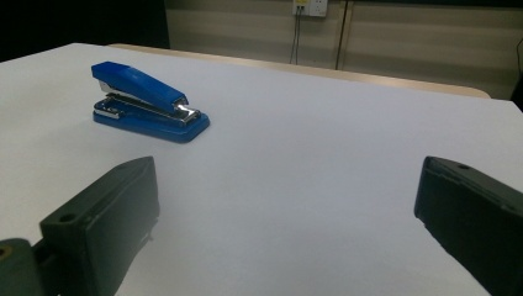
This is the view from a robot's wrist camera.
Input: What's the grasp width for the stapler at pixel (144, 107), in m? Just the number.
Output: 0.056
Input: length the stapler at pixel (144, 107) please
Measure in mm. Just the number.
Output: 121
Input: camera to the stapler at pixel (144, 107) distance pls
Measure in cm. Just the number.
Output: 28.0
